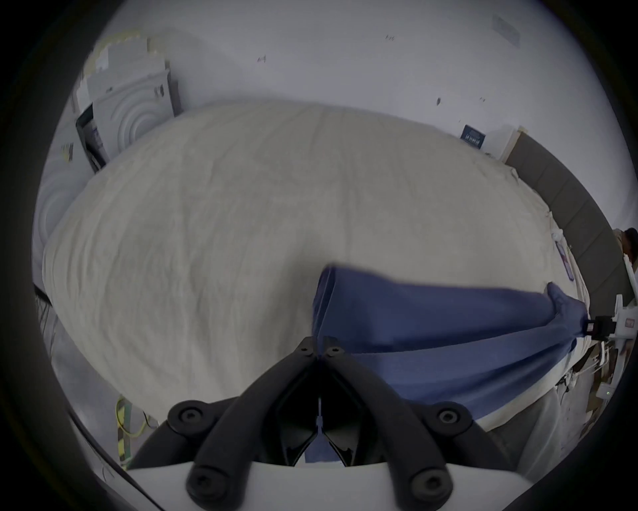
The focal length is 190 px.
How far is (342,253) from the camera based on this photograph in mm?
210

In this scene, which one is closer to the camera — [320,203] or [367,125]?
[320,203]

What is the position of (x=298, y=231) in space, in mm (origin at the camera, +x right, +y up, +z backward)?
(-25, 29, -221)

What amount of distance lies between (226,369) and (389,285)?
0.589 ft

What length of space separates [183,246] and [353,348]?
0.222 m

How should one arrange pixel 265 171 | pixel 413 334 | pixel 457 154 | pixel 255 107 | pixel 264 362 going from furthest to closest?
pixel 255 107 → pixel 457 154 → pixel 265 171 → pixel 413 334 → pixel 264 362

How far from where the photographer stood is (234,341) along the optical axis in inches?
5.70

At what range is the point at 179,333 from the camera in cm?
13.8

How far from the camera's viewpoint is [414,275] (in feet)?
0.669

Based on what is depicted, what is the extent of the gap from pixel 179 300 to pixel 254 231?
0.383 ft

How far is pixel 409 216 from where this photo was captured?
261mm

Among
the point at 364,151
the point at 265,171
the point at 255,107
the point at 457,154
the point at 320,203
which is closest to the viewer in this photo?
the point at 320,203

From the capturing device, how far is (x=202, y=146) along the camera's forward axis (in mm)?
351

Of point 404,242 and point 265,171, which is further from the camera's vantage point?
point 265,171

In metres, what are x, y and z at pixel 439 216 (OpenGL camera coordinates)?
(0.203, 0.067, -0.273)

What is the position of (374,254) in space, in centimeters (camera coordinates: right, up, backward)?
(6.4, 0.2, -21.4)

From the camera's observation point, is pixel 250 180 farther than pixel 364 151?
No

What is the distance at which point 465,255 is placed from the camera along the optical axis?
23.3 cm

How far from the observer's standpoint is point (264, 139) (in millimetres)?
369

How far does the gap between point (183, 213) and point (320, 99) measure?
0.998 m

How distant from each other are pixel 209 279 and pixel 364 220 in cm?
20.1

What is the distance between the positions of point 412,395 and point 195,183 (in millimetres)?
414

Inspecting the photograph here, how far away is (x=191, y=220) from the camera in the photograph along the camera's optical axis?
0.711ft
